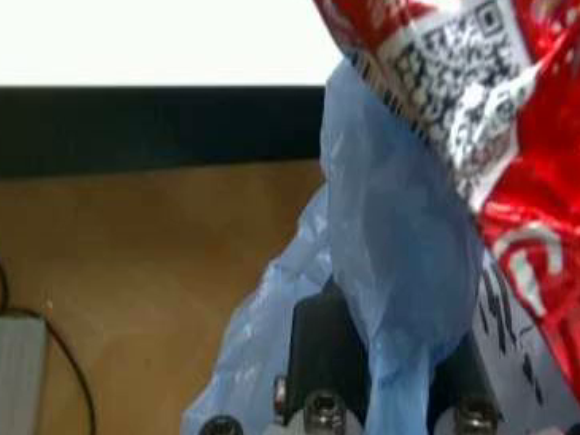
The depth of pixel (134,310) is 974 mm.
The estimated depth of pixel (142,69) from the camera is 154 mm.
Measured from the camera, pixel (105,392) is 882 mm away.
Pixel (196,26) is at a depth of 152 mm.
